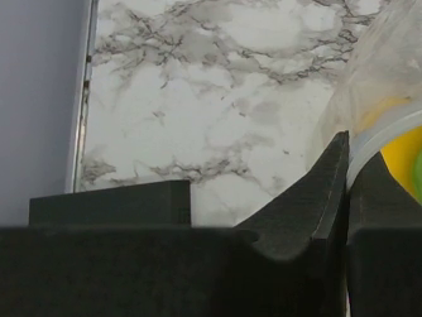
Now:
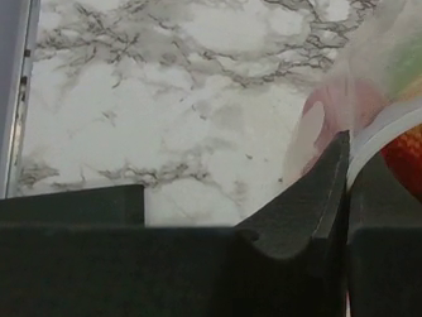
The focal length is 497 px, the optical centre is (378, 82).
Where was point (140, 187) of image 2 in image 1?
[186, 182]
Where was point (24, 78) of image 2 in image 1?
[87, 82]
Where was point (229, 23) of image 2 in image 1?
[265, 21]
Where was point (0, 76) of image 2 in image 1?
[66, 81]
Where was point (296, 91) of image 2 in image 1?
[329, 86]
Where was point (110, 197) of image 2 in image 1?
[158, 192]
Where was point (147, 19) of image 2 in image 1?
[190, 22]
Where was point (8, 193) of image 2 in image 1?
[75, 188]
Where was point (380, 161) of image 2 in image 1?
on the gripper
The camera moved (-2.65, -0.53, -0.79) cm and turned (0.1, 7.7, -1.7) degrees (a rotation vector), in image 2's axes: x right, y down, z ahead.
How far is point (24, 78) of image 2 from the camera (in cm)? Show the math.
In image 1: (87, 82)
Lens distortion: too large to triangulate
Depth by eye ≈ 47.5 cm
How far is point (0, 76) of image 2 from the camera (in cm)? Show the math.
In image 1: (66, 81)
Lens distortion: too large to triangulate
Depth by eye ≈ 48.2 cm
